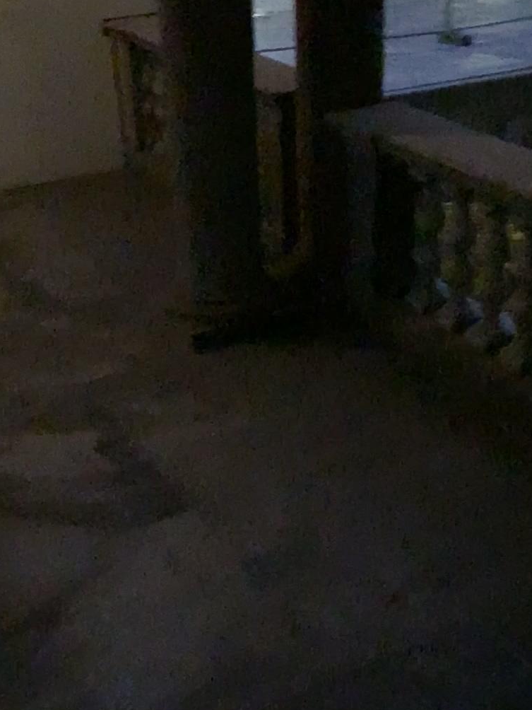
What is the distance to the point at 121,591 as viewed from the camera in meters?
3.65

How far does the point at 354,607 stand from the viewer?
353 centimetres

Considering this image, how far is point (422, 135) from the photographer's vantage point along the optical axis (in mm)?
4672

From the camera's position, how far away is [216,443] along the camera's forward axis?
4.44 m

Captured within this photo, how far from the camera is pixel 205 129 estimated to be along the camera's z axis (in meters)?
4.90

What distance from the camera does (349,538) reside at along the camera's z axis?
3.85 metres

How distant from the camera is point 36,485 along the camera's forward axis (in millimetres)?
4233

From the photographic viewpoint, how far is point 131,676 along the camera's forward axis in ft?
10.8

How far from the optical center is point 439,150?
455cm
